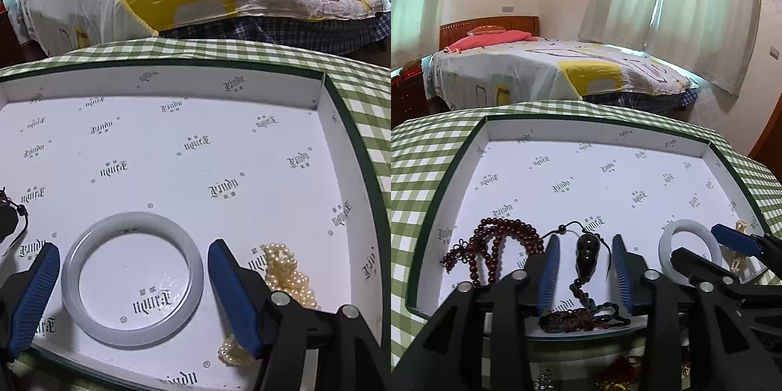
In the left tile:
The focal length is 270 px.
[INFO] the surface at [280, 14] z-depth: 474 mm
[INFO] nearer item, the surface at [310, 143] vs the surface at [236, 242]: The surface at [236, 242]
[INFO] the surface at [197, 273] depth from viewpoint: 119 mm
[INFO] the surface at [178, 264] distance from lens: 130 mm
